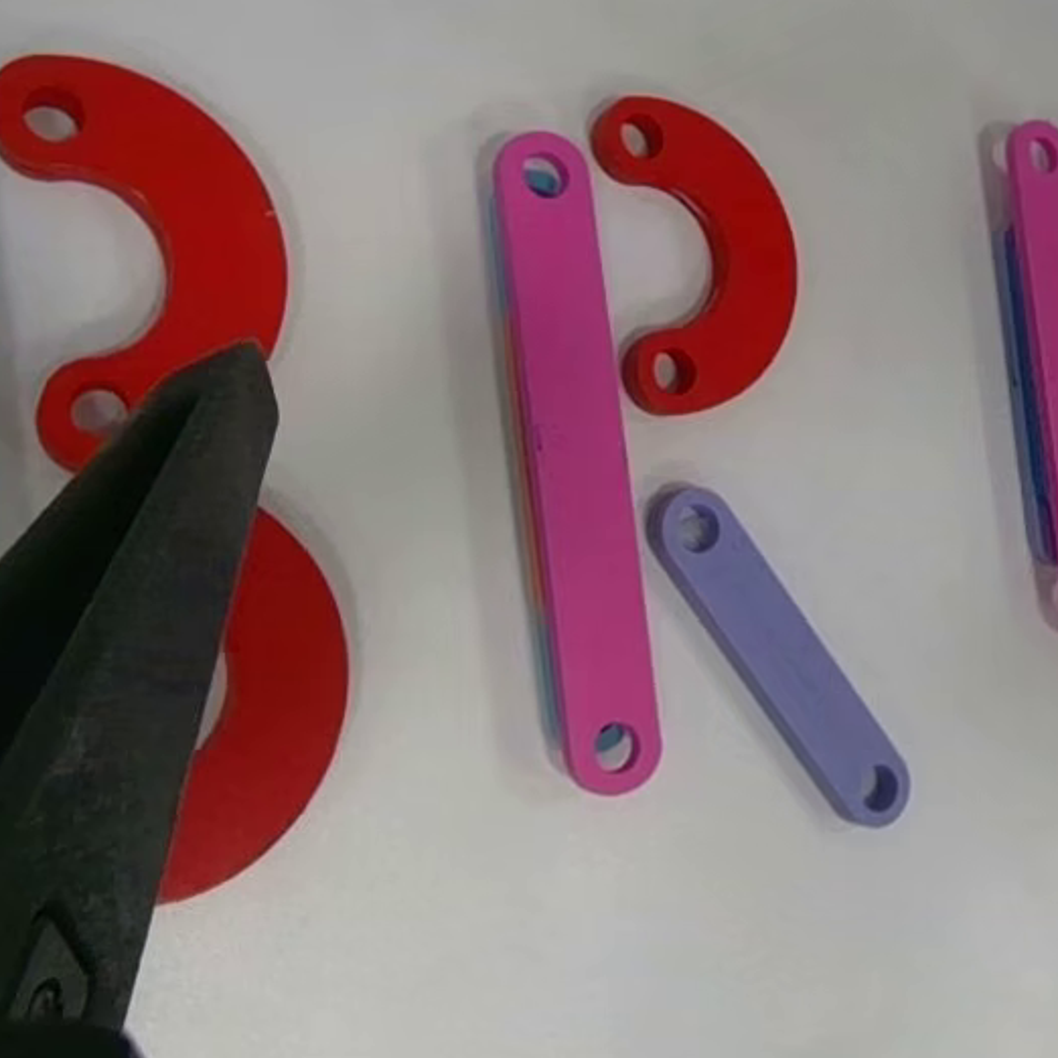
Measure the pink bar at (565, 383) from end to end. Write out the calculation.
Real size: about 13.1 cm
Edge pixels: (535, 132), (615, 792)
Size in the image = sqrt((615 - 535)^2 + (792 - 132)^2) = 665 px
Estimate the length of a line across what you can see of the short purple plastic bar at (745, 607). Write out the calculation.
Real size: about 9.0 cm
Edge pixels: (665, 491), (891, 819)
Size in the image = sqrt((891 - 665)^2 + (819 - 491)^2) = 398 px
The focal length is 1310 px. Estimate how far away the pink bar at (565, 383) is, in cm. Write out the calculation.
Distance = focal length * real size / size in the image = 1310 * 13.1 / 665 = 25.8 cm
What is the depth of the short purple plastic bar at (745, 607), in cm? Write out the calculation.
Distance = focal length * real size / size in the image = 1310 * 9.0 / 398 = 29.6 cm
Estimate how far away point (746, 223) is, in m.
0.289
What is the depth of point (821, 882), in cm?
28.3
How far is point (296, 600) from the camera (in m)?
0.231
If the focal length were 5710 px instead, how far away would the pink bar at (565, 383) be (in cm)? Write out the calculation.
Distance = focal length * real size / size in the image = 5710 * 13.1 / 665 = 112.5 cm
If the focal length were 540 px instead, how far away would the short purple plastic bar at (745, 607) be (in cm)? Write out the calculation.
Distance = focal length * real size / size in the image = 540 * 9.0 / 398 = 12.2 cm
